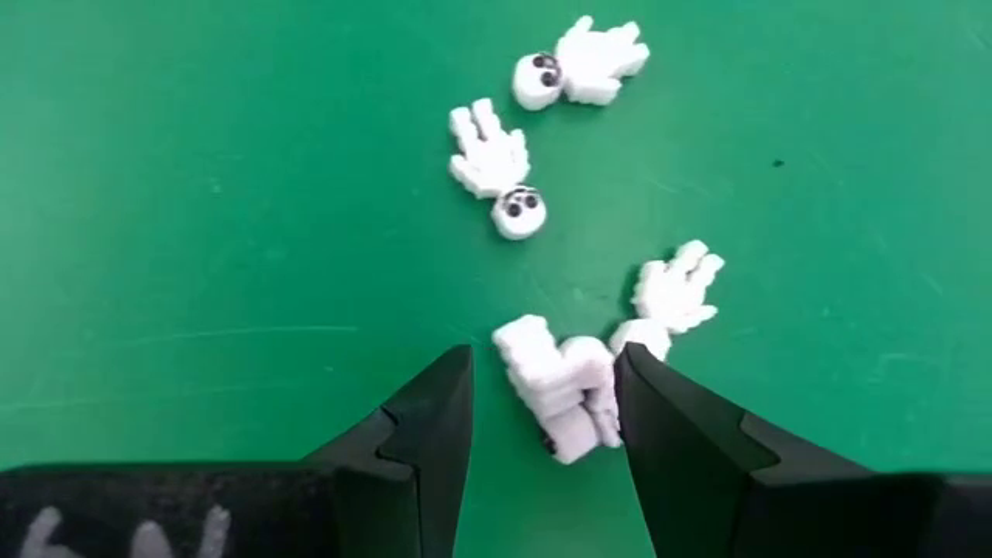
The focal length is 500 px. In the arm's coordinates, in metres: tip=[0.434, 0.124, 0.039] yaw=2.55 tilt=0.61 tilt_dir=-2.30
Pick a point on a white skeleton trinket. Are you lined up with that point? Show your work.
White skeleton trinket: at (558, 388)
Where the gripper would land, going straight down: (545, 367)
Error right in the image ≈ 0.003 m
Error up in the image ≈ -0.005 m
Image right, in the arm's axes = (cos(yaw), sin(yaw)) = (cos(2.55), sin(2.55)) = (-0.830, 0.558)
Image up, in the arm's axes = (-sin(yaw), cos(yaw)) = (-0.558, -0.830)
Move = error right * image right + error up * image up = 0.003 * (-0.830, 0.558) + (-0.005) * (-0.558, -0.830) = (0.000, 0.006) m
Goal = tip + move = (0.434, 0.124) + (0.000, 0.006) = (0.434, 0.130) m
Distance to move = sqrt(0.000^2 + 0.006^2) = 0.006 m
Lined up (within 0.02 m)? 0.006 < 0.02, so yes
